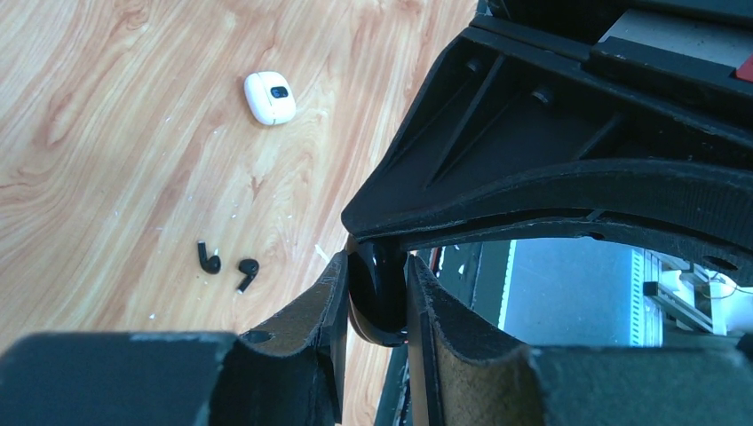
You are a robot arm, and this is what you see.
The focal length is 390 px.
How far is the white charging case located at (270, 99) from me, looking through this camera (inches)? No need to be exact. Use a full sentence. The distance between the lens and the white charging case located at (270, 99) is 15 inches.
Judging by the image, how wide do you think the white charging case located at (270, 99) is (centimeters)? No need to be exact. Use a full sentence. A grasp on the white charging case located at (270, 99) requires a jaw opening of about 4 centimeters.
